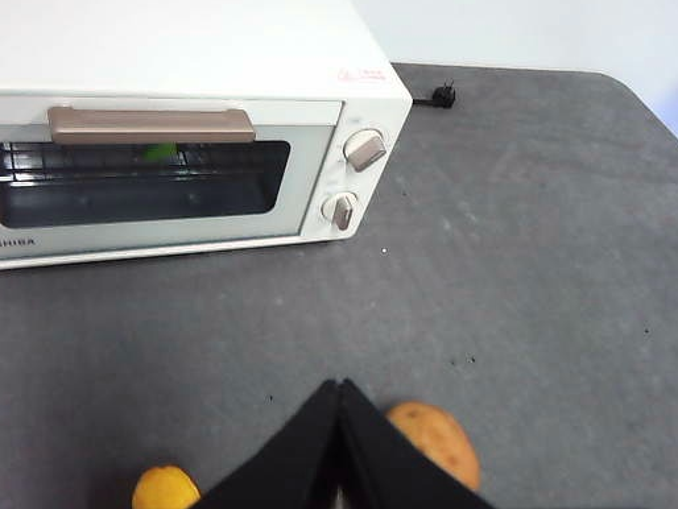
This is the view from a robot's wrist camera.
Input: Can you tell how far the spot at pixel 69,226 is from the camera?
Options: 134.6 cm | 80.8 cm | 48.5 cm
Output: 48.5 cm
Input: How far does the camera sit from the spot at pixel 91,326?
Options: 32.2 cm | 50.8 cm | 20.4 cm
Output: 50.8 cm
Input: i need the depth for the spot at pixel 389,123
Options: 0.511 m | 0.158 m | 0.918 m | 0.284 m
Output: 0.511 m
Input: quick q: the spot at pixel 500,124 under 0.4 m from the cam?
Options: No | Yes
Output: No
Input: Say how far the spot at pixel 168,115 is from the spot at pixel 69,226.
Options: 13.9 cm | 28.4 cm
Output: 13.9 cm
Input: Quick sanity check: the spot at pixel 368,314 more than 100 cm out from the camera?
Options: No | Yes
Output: No
